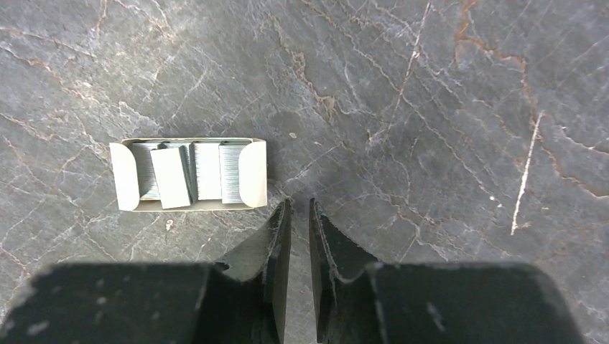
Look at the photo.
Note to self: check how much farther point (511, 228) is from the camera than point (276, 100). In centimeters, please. Close to 3.3 cm.
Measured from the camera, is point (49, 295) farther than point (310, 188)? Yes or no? No
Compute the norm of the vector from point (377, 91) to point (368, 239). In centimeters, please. 7.7 cm or so.
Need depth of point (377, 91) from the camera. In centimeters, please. It's 14.7 cm away.
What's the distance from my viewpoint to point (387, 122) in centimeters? I'd say 15.1 cm.
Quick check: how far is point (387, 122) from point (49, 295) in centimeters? Looks like 14.2 cm.
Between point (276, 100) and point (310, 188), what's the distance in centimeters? It comes to 4.6 cm.
